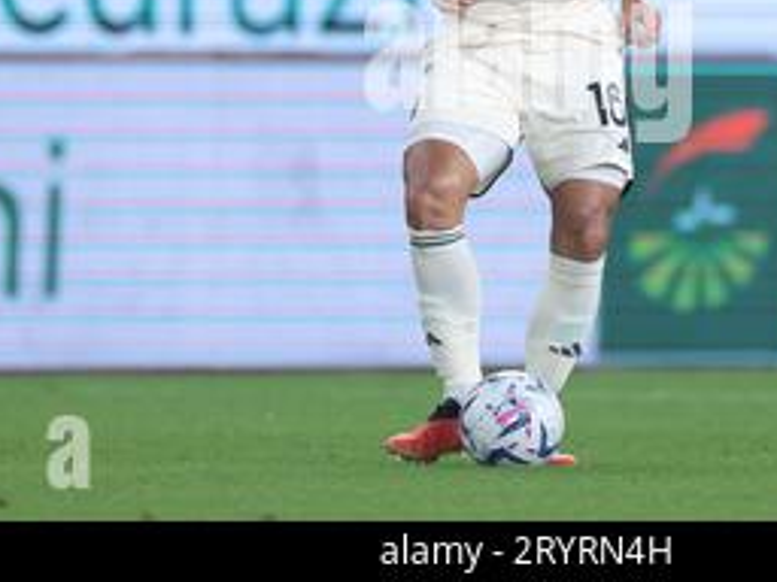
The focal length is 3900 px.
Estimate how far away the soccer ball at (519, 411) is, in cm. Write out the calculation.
Edge pixels: (459, 417), (565, 417)
True size ≈ 27.9 cm
Size in pixels = 565 - 459 = 106 px
Distance from the camera = focal length * true size / size in pixels = 3900 * 27.9 / 106 = 1026.5 cm
